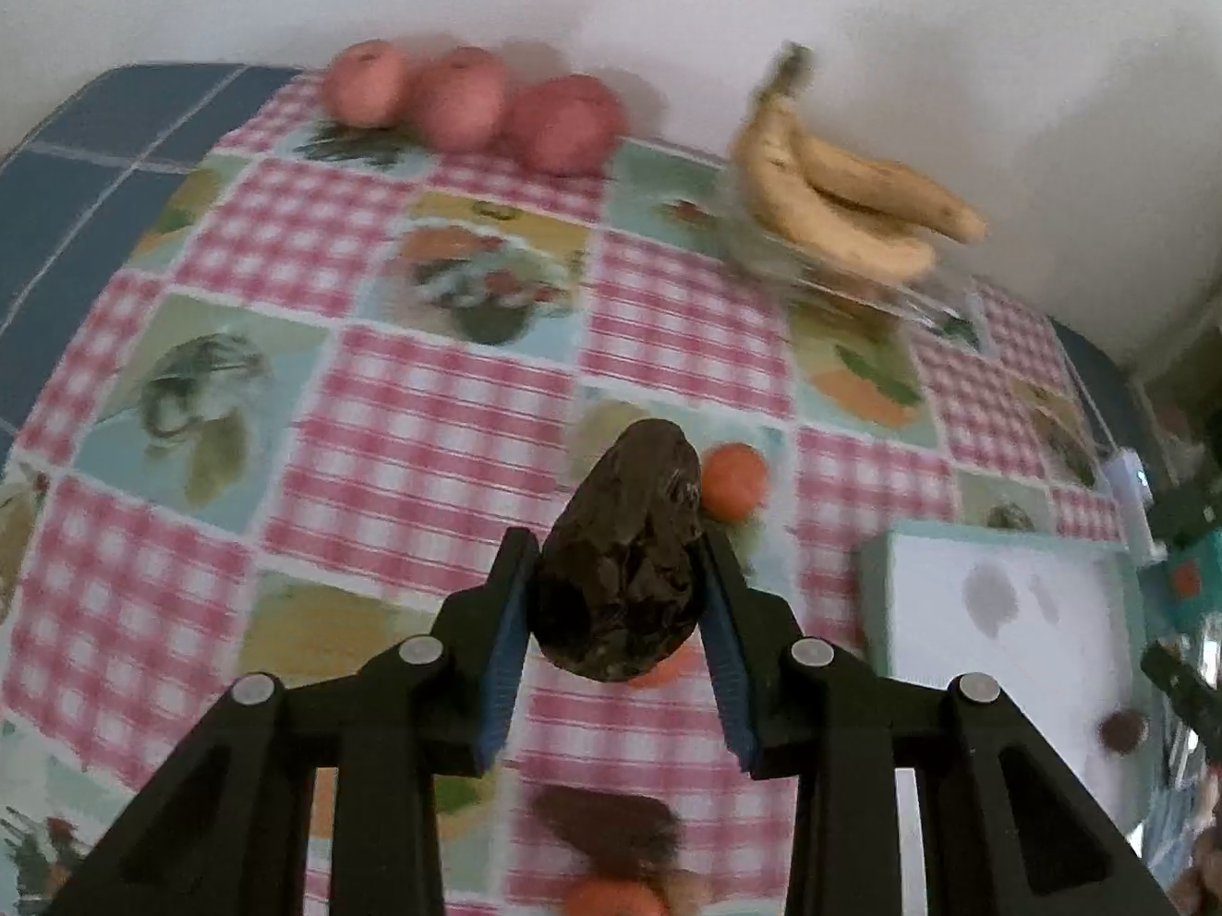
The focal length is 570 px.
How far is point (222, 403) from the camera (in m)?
0.229
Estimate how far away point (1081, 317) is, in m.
0.511
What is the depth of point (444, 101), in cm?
33.6
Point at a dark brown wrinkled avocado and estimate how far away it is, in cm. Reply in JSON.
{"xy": [616, 593], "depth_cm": 9.3}
